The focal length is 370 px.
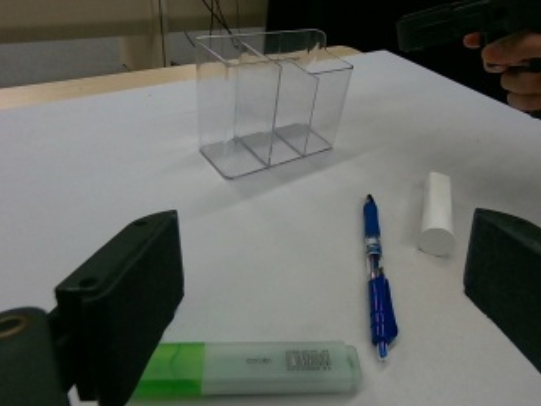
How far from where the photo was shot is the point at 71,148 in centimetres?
33.1

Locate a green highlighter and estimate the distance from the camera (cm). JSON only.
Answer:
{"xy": [254, 369], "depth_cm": 17.9}

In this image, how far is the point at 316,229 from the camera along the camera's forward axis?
0.282 m

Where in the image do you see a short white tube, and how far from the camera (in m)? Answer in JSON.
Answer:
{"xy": [438, 212], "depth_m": 0.276}

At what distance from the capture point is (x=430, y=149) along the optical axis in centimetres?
39.7

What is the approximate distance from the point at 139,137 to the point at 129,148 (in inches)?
0.77

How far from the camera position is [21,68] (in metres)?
1.988

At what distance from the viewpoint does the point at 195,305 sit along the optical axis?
0.221 meters

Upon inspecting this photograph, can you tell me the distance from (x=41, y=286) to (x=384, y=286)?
0.685ft

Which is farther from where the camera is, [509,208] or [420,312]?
[509,208]

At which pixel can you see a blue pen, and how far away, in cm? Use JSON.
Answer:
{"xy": [376, 274], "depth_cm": 24.3}

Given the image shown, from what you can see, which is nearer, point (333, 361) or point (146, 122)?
point (333, 361)

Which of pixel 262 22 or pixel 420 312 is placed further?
pixel 262 22

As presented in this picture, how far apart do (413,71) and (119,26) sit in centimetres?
140.6

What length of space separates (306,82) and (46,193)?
21.7cm

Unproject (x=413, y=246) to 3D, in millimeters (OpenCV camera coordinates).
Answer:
(111, 34, 278)

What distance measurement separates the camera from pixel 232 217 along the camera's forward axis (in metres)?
0.283

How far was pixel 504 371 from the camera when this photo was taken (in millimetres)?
205

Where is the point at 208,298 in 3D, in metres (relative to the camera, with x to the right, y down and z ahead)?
(-0.037, 0.058, 0.226)

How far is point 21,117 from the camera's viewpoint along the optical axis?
36.1 centimetres
